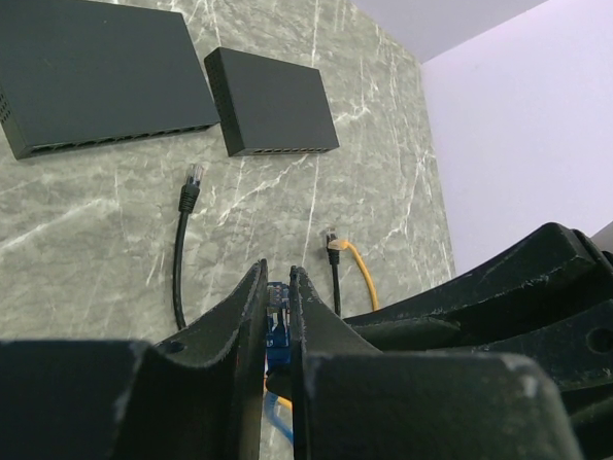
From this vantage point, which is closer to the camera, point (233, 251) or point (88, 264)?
point (88, 264)

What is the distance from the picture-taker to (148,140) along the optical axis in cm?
32.3

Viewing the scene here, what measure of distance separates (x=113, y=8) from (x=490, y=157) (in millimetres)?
671

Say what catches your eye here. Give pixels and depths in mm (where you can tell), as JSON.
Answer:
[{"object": "wide black switch", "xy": [82, 69], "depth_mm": 267}, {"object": "thin orange-yellow cable", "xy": [367, 276]}, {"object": "thin black cable", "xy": [177, 254]}, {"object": "smaller black switch", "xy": [273, 100], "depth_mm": 414}]

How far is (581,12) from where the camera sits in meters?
0.679

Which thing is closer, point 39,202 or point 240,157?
point 39,202

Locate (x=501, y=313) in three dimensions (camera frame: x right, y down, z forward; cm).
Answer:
(7.2, 3.1, 15.1)

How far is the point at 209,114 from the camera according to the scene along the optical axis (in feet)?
1.133

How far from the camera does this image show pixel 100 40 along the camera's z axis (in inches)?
11.04

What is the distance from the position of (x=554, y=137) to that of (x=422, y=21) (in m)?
0.311

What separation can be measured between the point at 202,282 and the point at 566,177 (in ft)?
2.072

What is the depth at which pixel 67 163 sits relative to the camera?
10.71 inches

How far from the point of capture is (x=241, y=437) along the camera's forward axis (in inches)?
2.61

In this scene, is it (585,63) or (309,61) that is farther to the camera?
(585,63)

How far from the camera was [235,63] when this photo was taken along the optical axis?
1.252 feet

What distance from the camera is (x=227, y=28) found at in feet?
1.374

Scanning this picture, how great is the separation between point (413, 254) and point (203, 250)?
0.393 metres

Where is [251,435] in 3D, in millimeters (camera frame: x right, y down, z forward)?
(-10, 39, 76)
